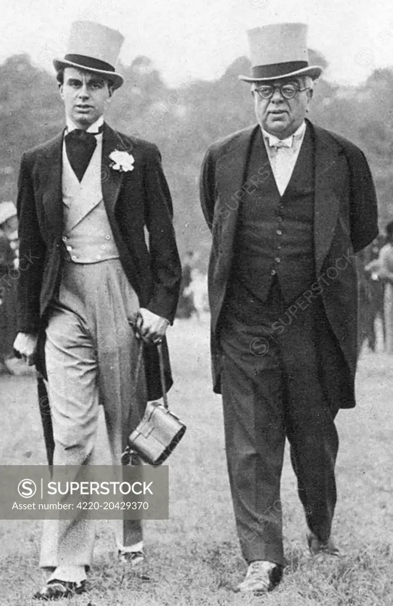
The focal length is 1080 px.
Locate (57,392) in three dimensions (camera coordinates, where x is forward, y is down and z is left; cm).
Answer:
(503, 41, 65)

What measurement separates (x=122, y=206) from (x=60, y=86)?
654 mm

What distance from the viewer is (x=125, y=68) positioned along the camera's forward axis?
7.18 m

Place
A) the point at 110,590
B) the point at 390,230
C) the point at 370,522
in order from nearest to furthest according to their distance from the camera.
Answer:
the point at 110,590 < the point at 370,522 < the point at 390,230

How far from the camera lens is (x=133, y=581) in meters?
4.96

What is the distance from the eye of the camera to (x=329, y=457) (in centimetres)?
521

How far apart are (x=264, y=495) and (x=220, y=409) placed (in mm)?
3787

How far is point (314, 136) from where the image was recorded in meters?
5.14

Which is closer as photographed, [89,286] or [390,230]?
[89,286]

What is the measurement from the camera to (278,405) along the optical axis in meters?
5.10

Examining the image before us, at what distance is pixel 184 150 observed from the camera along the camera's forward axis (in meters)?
8.10

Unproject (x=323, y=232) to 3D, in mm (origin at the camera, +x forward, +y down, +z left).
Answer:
(4957, -323, -581)

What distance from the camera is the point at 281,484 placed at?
265 inches

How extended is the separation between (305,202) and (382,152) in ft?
11.5

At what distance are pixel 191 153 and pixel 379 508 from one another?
10.7 ft

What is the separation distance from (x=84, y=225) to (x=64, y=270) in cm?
24

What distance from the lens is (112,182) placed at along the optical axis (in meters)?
5.11

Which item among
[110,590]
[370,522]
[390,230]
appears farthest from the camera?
[390,230]

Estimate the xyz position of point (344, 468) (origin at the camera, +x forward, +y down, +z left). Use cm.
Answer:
(677, 103, -92)

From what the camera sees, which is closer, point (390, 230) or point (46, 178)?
point (46, 178)

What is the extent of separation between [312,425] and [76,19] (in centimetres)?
227

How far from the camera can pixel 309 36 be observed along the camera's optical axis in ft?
18.2

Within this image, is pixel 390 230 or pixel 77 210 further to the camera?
pixel 390 230
